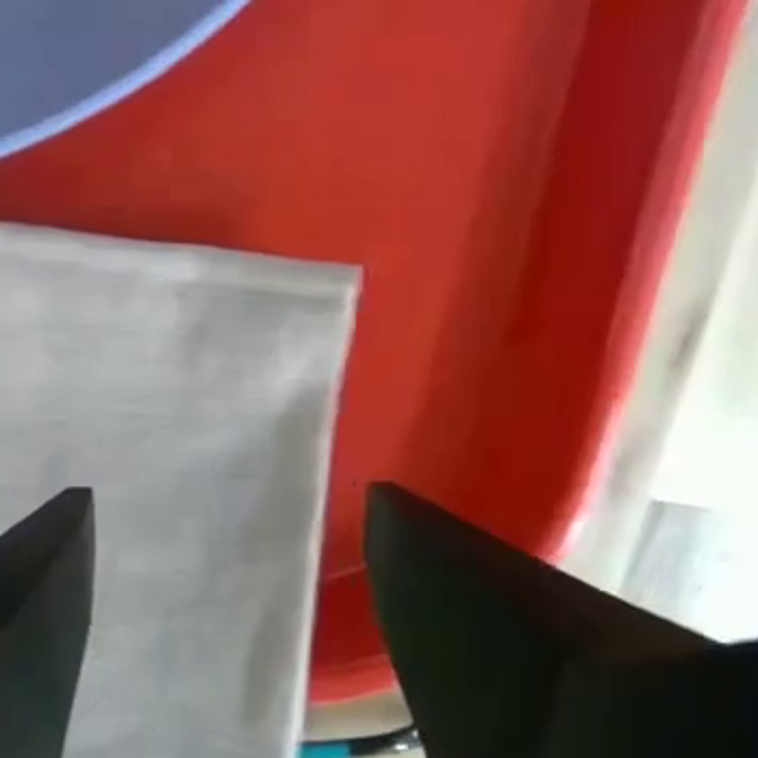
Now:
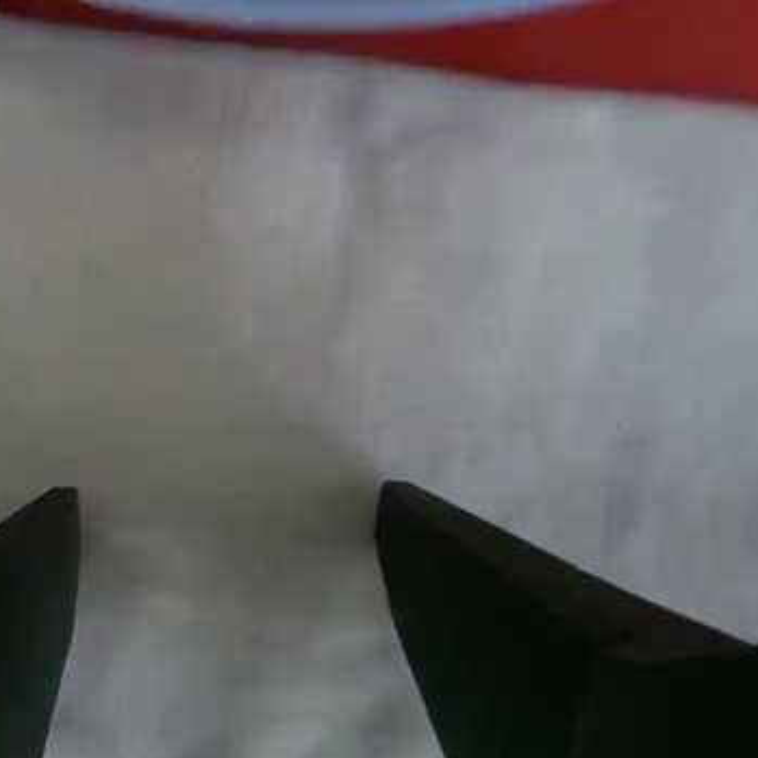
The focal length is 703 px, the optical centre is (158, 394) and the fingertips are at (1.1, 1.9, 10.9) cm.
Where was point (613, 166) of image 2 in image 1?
[8, 270]
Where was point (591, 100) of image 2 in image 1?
out of view
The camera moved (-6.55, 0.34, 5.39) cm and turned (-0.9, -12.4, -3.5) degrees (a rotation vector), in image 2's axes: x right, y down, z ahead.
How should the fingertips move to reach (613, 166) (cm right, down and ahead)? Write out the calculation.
Same point in image 1: (8, 270)
Lens distortion: small
Corrected for the turn = (8, 270) rotated by (0.9, 12.4, 3.5) degrees = (170, 257)
Parallax in x = 170 - 613 = -443 px
Pixels from centre = 170 - 158 = 12 px
Depth = (focal length · move right - pixels from centre · move ahead) / parallax = (703 · (-6.55) - 12 · 5.39) / (-443) = (-4604.65 - 64.68) / (-443) = -4669.33 / (-443) = 10.5 cm
Right of the camera = (x - centre x) · depth / focal length = (613 - 158) · 10.5 / 703 = 6.8 cm
Down from the camera = (y - centre y) · depth / focal length = (166 - 394) · 10.5 / 703 = -3.4 cm
Offset = (right, down, depth) - fingertips = (6.8, -3.4, 10.5) - (1.1, 1.9, 10.9) = (5.7, -5.3, -0.4) cm
Between the fingers? no
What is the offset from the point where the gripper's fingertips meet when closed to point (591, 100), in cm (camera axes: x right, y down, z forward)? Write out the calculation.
Same point in image 1: out of view, so can't triangulate
Estimated depth ≈ 10.3 cm
Right of the camera = (x - centre x) · depth / focal length = (591 - 158) · 10.3 / 703 = 6.3 cm
Down from the camera = (y - centre y) · depth / focal length = (100 - 394) · 10.3 / 703 = -4.3 cm
Offset = (right, down, depth) - fingertips = (6.3, -4.3, 10.3) - (1.1, 1.9, 10.9) = (5.2, -6.2, -0.6) cm
Between the fingers? no
